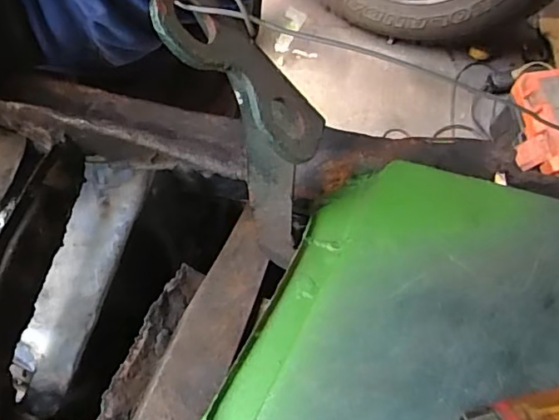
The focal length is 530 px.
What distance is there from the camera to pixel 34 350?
0.296 m

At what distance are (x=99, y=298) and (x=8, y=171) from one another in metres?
0.096

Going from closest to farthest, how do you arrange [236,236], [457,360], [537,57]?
[457,360] → [236,236] → [537,57]

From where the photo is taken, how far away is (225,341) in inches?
13.21

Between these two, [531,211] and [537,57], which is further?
[537,57]

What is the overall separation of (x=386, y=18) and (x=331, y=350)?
1.450 metres

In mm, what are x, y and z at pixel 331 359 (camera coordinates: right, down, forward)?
(19, 56, 201)

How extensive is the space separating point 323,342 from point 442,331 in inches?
1.78

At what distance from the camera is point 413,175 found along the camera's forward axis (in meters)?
0.248

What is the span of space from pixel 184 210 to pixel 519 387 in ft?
0.965

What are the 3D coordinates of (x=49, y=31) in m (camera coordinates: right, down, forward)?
(-0.132, -0.101, 0.293)

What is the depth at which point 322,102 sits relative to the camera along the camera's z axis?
1515 mm

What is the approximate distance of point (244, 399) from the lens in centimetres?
22.2

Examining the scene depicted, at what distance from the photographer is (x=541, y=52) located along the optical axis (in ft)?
5.070

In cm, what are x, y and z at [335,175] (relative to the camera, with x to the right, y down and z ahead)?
(2.8, -1.8, 28.5)

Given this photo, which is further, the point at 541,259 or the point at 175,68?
the point at 175,68

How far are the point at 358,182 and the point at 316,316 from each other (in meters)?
0.094

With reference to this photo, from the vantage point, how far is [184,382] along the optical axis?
0.318 metres

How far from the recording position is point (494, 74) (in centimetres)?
154.2

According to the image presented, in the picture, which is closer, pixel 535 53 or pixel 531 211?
pixel 531 211

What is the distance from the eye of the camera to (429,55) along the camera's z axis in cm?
159.7

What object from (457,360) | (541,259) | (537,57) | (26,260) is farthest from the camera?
(537,57)

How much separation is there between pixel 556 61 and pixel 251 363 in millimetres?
1568
